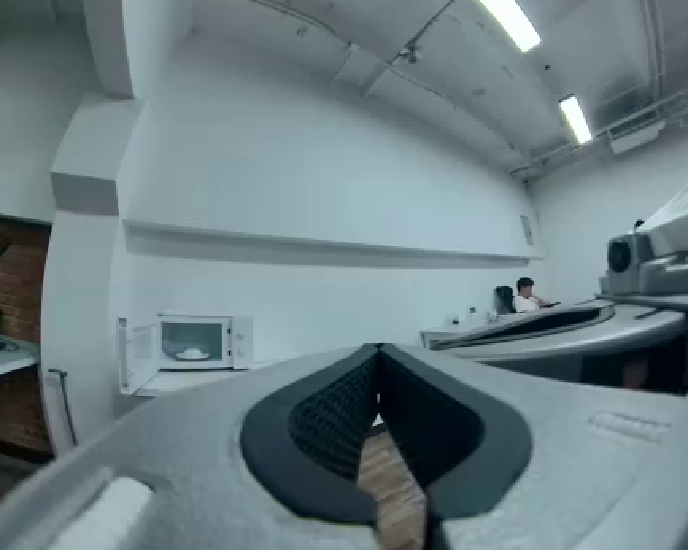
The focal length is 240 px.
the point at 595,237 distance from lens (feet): 9
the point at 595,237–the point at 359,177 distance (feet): 14
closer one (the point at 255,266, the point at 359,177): point at 255,266
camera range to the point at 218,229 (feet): 4
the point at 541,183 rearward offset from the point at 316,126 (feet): 6
